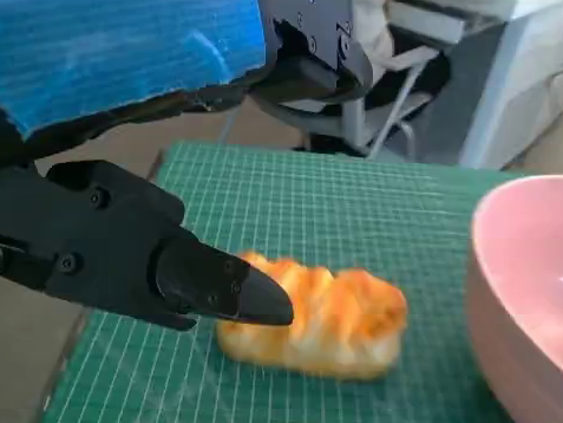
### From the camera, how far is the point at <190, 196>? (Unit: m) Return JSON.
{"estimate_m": 0.395}

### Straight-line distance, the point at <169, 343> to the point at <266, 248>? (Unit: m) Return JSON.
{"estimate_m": 0.109}

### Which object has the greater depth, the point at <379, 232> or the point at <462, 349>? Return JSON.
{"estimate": "point at <379, 232>"}

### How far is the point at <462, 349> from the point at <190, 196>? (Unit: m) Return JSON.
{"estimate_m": 0.239}

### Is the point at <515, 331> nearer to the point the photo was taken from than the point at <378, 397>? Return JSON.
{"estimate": true}

